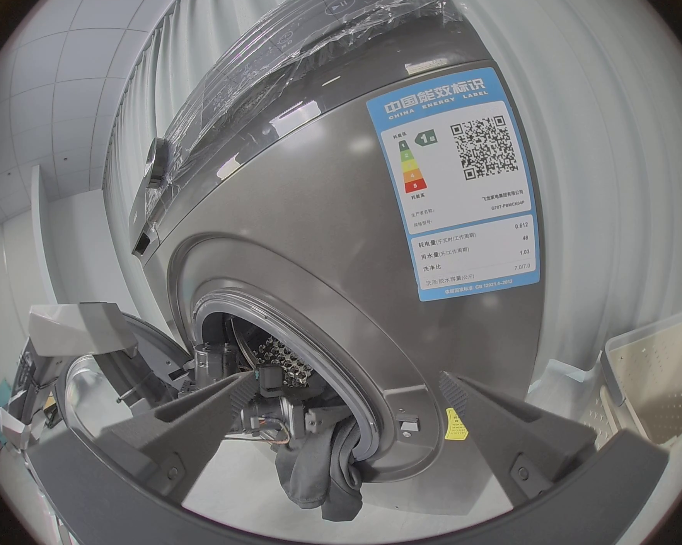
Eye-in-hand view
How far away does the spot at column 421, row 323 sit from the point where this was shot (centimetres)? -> 11.2 centimetres
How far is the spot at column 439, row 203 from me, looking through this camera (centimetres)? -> 8.6 centimetres
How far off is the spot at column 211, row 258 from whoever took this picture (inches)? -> 7.3 inches
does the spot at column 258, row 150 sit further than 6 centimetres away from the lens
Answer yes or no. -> yes
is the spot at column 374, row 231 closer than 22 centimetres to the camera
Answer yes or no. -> yes
